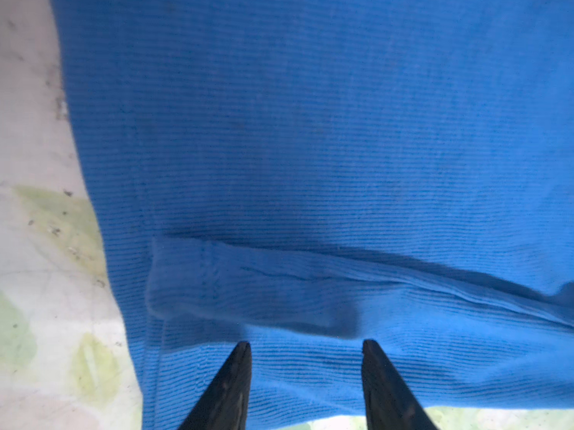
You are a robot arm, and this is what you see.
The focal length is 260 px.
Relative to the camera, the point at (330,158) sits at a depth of 8.7 cm.
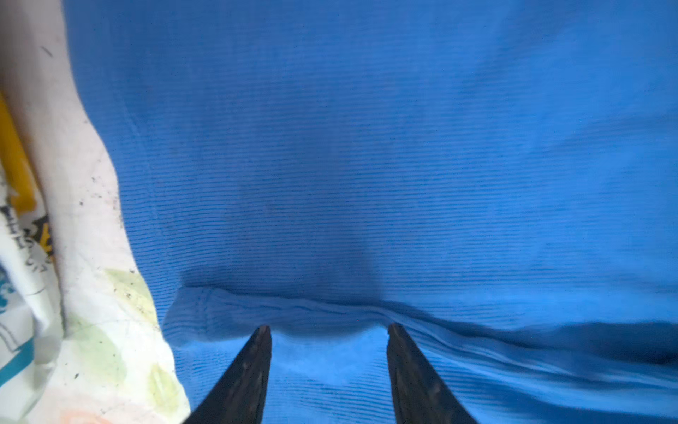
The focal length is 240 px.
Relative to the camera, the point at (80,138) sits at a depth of 9.8 cm.
